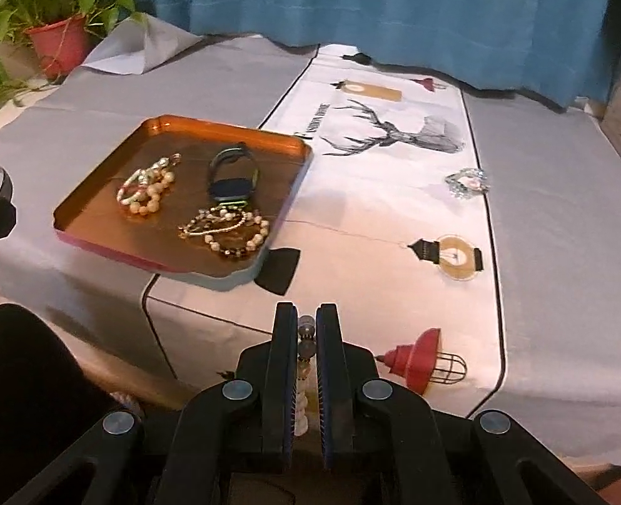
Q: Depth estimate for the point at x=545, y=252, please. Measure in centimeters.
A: 39.2 cm
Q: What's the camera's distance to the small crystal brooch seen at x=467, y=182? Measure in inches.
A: 18.8 in
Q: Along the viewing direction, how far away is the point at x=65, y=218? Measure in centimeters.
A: 38.6 cm
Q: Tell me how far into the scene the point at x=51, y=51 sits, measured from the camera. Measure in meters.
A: 0.593 m
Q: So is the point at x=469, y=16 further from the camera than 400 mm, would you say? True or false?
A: true
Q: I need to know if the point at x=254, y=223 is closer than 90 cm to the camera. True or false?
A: true
